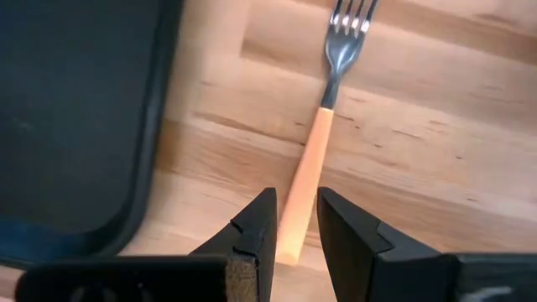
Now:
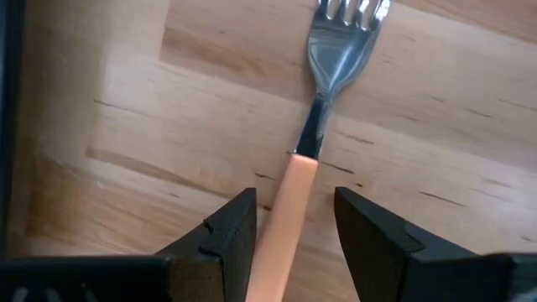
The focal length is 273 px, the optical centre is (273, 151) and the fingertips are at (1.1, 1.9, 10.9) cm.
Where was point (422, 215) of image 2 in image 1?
[395, 145]
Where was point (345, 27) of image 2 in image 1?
[345, 36]
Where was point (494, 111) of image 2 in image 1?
[433, 80]
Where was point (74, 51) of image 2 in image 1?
[187, 53]
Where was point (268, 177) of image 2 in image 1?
[303, 125]
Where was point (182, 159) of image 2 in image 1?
[251, 116]
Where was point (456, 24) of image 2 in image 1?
[408, 33]
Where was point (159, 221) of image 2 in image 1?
[236, 156]
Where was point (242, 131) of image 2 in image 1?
[287, 96]
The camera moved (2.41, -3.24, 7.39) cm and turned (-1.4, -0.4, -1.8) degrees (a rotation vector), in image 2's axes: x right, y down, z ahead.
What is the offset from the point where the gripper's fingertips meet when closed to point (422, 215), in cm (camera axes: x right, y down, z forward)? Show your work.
In image 1: (395, 145)
Lens distortion: small
Without the rotation = (395, 145) rotated by (1.4, 0.4, 1.8) degrees = (398, 142)
Disparity in y = 142 - 215 = -73 px
Pixels from centre = 142 - 151 = -9 px
Depth = (focal length · move down - pixels from centre · move ahead) / disparity = (273 · (-3.24) - (-9) · 7.39) / (-73) = (-884.52 - (-66.51)) / (-73) = -818.01 / (-73) = 11.2 cm
Right of the camera = (x - centre x) · depth / focal length = (422 - 273) · 11.2 / 273 = 6.1 cm
Down from the camera = (y - centre y) · depth / focal length = (215 - 151) · 11.2 / 273 = 2.6 cm
From the fingertips = (right, down, depth) - fingertips = (6.1, 2.6, 11.2) - (1.1, 1.9, 10.9) = (5.0, 0.7, 0.3) cm
Would closing now pinch that exact spot? no
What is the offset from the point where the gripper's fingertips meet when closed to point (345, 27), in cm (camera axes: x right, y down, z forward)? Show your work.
In image 1: (345, 36)
Lens distortion: small
Without the rotation = (345, 36) rotated by (1.4, 0.4, 1.8) degrees = (352, 30)
Disparity in x = 352 - 345 = 7 px, too small to triangulate
Depth by eye ≈ 9.6 cm
Right of the camera = (x - centre x) · depth / focal length = (345 - 273) · 9.6 / 273 = 2.5 cm
Down from the camera = (y - centre y) · depth / focal length = (27 - 151) · 9.6 / 273 = -4.4 cm
From the fingertips = (right, down, depth) - fingertips = (2.5, -4.4, 9.6) - (1.1, 1.9, 10.9) = (1.4, -6.3, -1.3) cm
Would closing now pinch that exact spot? no
